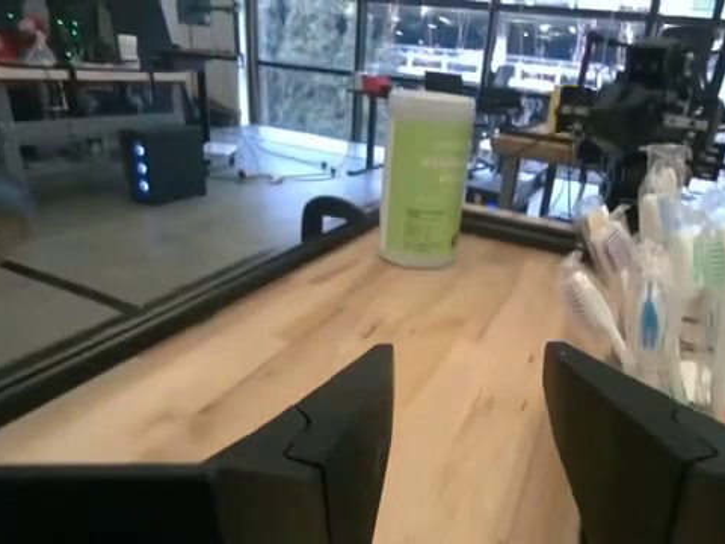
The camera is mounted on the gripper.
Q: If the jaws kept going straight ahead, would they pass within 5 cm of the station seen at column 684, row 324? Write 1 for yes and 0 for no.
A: 0
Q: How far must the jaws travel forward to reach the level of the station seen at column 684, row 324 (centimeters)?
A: 11.2
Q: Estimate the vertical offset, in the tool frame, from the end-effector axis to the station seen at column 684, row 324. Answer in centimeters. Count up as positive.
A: -4.4
